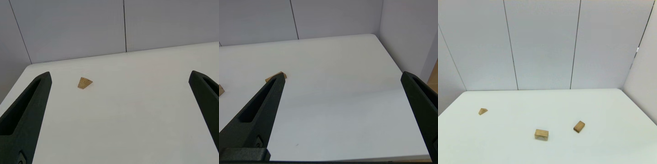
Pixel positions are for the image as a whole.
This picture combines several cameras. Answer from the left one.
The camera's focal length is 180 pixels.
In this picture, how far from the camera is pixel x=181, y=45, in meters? Maybe 0.760 m.
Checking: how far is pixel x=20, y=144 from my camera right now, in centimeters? Around 7.3 cm.
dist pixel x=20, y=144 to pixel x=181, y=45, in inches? Around 30.9 in, point to point.
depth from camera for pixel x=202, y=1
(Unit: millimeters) About 673 mm from the camera.
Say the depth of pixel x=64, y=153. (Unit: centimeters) 36.4 cm or so.
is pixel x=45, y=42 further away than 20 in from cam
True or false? True
